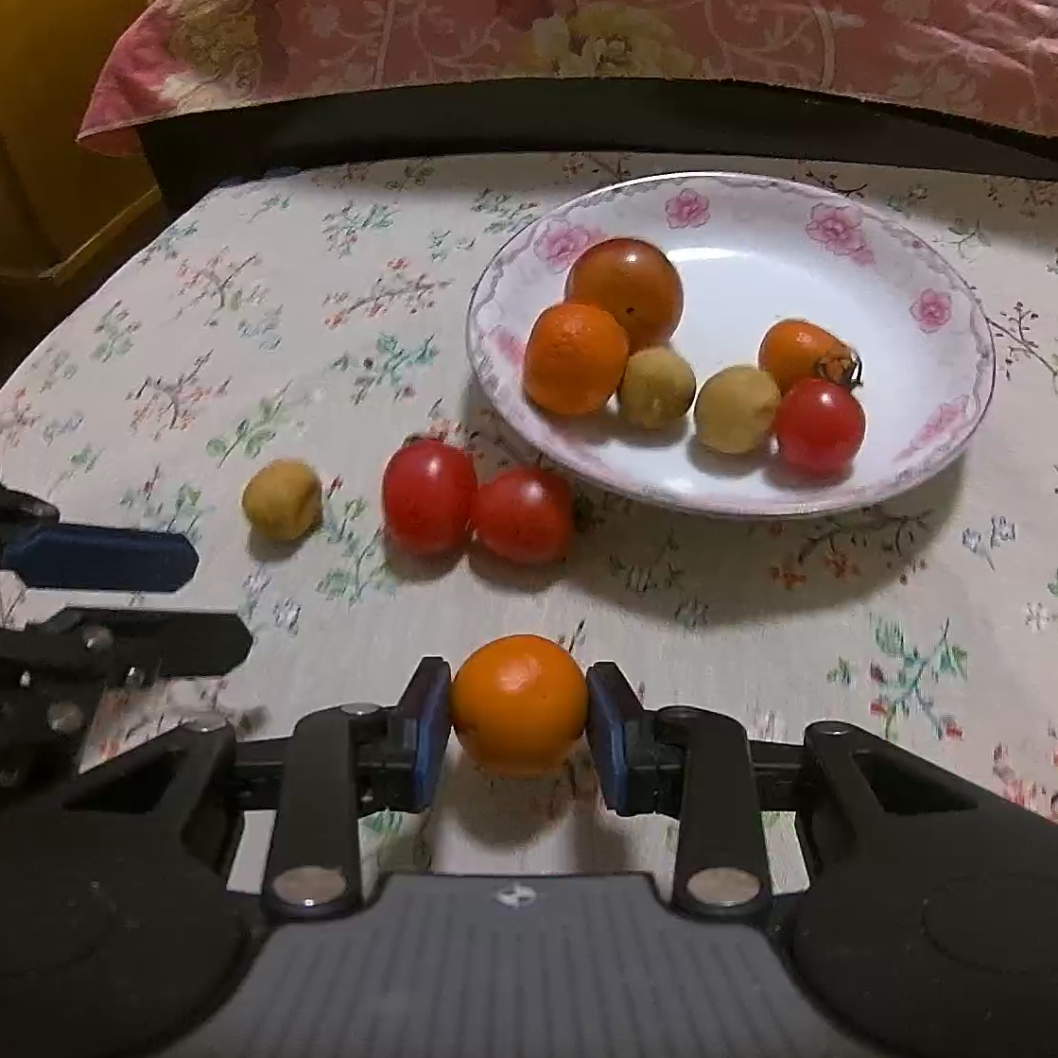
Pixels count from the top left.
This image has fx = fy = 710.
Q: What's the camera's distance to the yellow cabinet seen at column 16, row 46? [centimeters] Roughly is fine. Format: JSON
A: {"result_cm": 53}
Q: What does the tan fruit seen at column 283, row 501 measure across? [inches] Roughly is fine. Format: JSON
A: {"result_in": 1}
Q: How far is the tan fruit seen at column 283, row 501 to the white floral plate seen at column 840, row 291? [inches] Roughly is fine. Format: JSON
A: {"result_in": 9}
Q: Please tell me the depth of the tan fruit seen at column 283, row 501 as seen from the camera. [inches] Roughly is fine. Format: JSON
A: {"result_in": 9}
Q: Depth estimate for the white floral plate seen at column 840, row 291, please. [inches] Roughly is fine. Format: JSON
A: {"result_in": 10}
